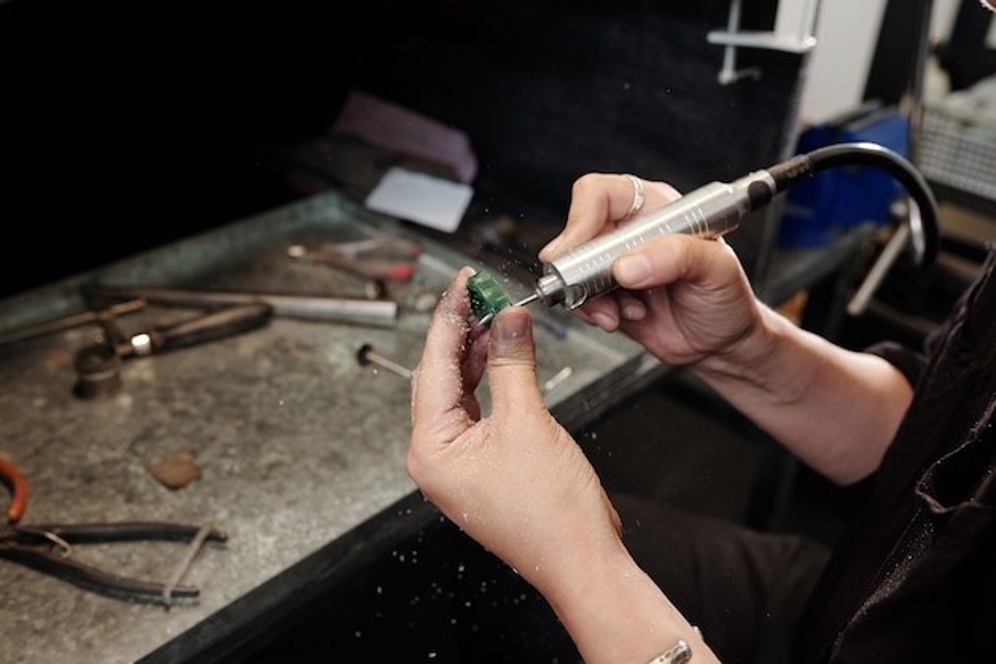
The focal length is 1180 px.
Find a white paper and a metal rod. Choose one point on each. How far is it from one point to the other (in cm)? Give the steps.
White paper: at (420, 199), depth ≈ 116.2 cm
Metal rod: at (266, 298), depth ≈ 101.3 cm
Gap across the image ≈ 15.9 cm
Depth gap = 116.2 − 101.3 = 14.9 cm
Straight-line distance = √(gap across the image² + depth gap²) = √(15.9² + 14.9²) = 21.8 cm
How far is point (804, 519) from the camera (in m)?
1.408
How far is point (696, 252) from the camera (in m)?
0.677
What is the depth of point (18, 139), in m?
1.009
